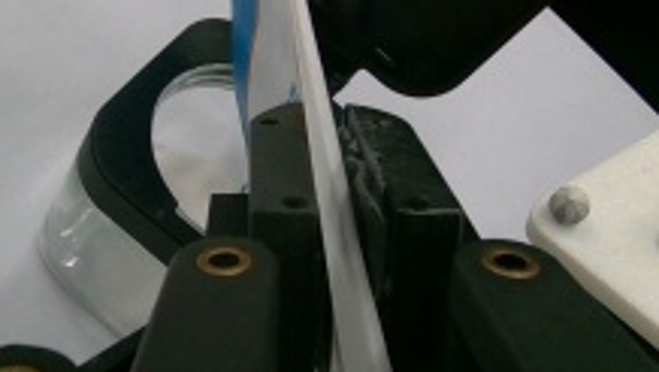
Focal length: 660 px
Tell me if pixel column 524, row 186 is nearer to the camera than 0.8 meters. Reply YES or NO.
YES
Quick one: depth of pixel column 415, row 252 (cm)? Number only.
8.7
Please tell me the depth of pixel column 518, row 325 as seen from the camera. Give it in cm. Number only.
6.8
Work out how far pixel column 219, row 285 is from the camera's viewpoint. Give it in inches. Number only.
2.8
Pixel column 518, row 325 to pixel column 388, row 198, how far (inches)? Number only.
1.1
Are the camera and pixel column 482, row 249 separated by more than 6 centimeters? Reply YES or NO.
YES
